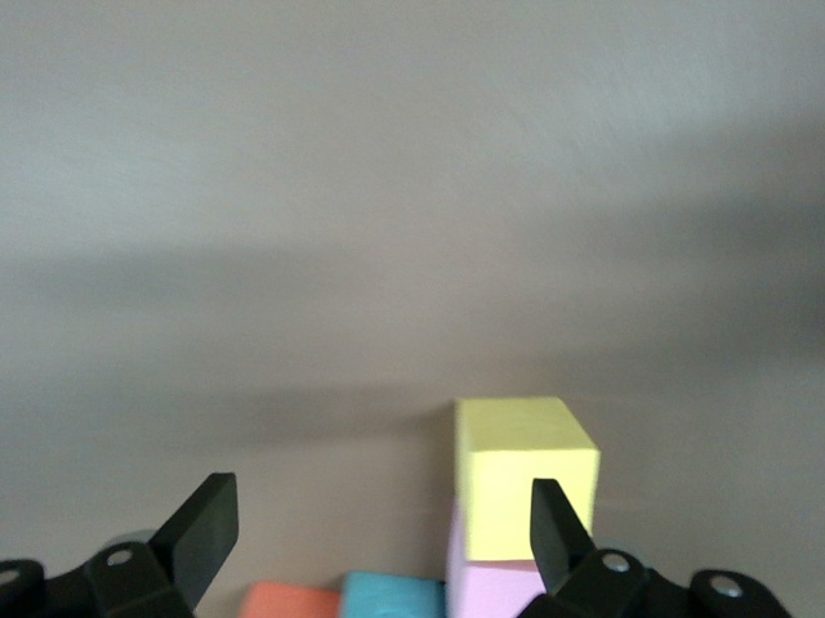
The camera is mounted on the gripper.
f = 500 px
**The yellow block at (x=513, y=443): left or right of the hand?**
right

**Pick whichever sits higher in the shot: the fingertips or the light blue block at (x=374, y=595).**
the fingertips

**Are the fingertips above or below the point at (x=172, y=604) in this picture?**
above

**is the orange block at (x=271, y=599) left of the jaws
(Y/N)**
Y

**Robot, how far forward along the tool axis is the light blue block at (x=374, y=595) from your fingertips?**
12.9 cm

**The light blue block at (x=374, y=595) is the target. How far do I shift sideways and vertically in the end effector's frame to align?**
left: 1.6 cm / down: 12.2 cm

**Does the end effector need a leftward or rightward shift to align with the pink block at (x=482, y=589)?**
right

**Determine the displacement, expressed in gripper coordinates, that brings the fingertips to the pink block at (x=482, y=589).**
right: 4.3 cm / down: 8.2 cm / forward: 7.7 cm

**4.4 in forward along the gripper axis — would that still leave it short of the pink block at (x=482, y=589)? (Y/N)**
N

